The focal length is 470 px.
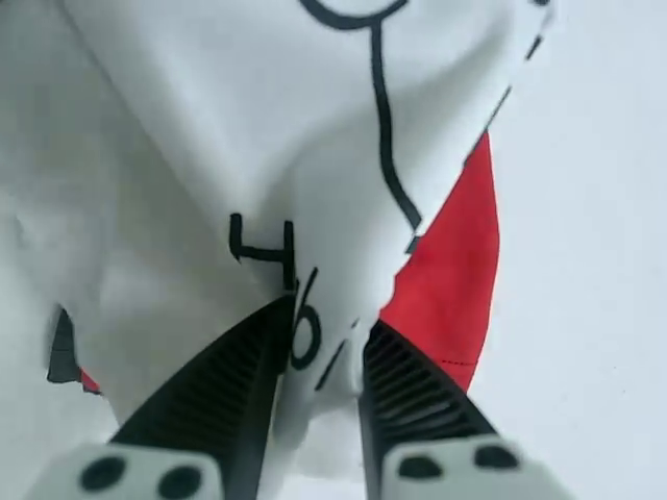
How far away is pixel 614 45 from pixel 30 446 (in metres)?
0.329

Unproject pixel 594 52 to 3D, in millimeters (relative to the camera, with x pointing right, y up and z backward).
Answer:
(132, 104, -247)

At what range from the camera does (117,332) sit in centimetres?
14.8

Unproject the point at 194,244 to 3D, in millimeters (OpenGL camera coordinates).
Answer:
(-46, 2, -146)

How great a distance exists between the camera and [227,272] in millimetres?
145

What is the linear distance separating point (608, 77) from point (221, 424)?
264 mm

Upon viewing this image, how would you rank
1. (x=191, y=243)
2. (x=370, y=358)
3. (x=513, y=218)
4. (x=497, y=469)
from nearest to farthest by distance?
(x=497, y=469) → (x=370, y=358) → (x=191, y=243) → (x=513, y=218)

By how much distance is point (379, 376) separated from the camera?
10.5 centimetres

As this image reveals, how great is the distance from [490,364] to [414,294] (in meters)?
0.095

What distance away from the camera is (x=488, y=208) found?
18.4cm

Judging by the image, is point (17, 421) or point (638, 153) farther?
point (638, 153)

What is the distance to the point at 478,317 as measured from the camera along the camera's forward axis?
0.187 metres

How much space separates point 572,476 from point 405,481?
0.863 ft

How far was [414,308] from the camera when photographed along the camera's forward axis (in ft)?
0.598

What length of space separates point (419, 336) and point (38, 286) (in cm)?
14.2

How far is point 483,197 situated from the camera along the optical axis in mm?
183

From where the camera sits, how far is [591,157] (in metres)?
0.255

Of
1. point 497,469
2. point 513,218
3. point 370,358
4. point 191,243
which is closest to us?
point 497,469

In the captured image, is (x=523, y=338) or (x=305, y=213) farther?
(x=523, y=338)

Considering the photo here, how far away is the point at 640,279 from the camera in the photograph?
279 mm

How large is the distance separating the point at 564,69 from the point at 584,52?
0.052 ft

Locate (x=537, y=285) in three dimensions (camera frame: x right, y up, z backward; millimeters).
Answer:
(104, -19, -254)

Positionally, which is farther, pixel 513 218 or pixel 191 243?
pixel 513 218
